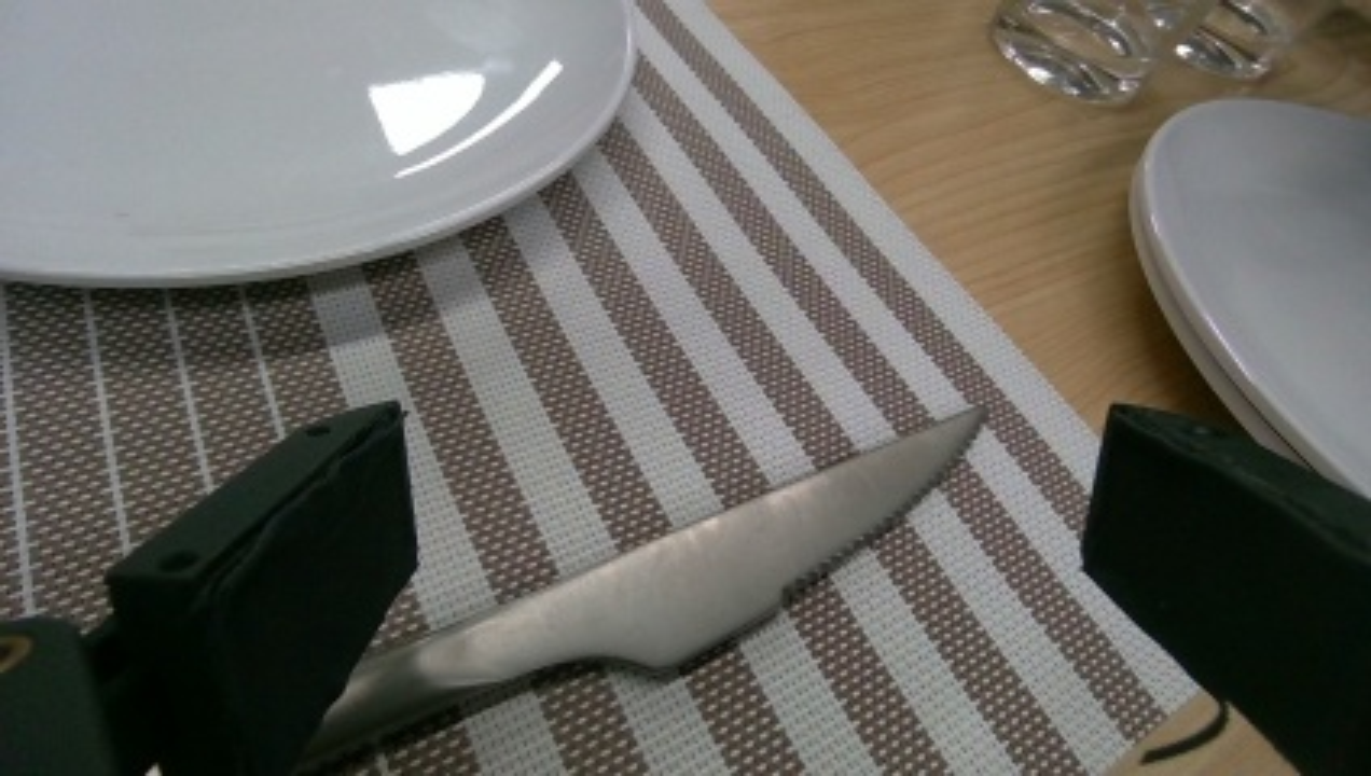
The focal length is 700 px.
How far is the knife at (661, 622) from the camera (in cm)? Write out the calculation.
True span ≈ 2.1 cm
Edge pixels: (631, 549), (678, 663)
Span in pixels = √((678 - 631)² + (663 - 549)²) = 123 px
Distance from the camera = focal length × true span / span in pixels = 700 × 2.1 / 123 = 12.0 cm
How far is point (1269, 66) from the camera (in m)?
0.30
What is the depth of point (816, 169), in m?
0.20
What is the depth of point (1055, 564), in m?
0.14
